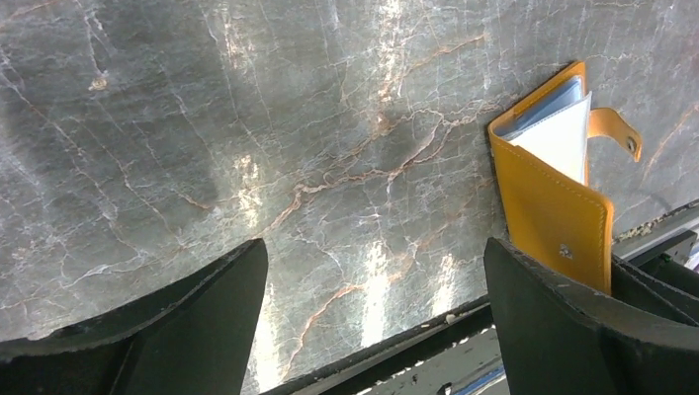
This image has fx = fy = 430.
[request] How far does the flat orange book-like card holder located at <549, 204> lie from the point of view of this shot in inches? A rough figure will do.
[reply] Approximately 8 inches
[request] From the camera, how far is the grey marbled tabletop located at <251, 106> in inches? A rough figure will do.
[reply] Approximately 6 inches
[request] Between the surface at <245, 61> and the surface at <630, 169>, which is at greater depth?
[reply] The surface at <630, 169>
